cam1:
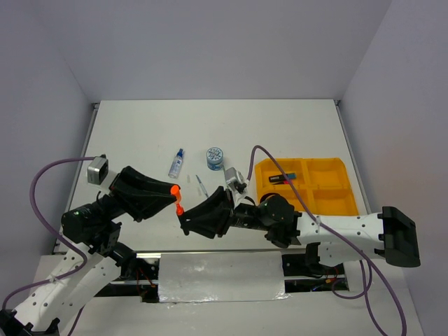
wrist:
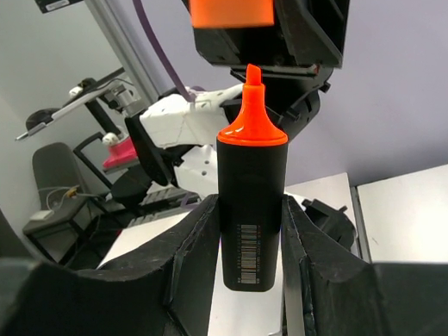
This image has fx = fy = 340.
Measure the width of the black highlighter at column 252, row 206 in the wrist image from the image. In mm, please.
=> 26
